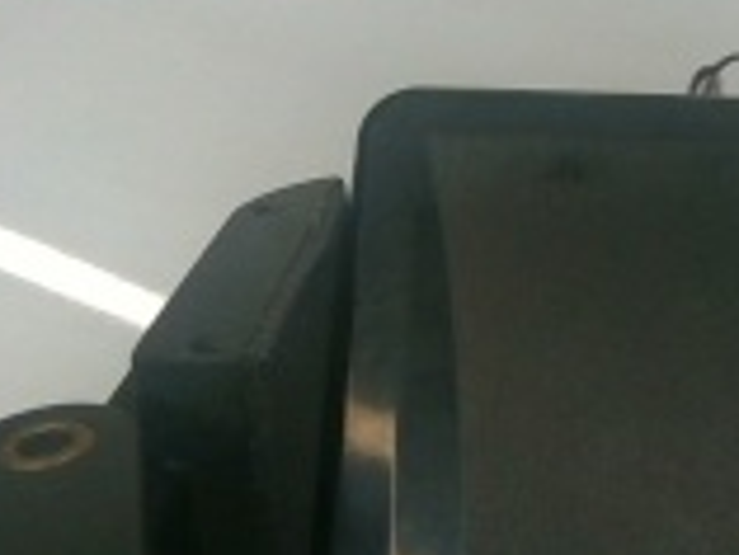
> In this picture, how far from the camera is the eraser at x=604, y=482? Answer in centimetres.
approx. 7.4 cm
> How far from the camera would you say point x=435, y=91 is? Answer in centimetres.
approx. 9.5 cm
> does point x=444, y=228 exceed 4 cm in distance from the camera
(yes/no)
yes
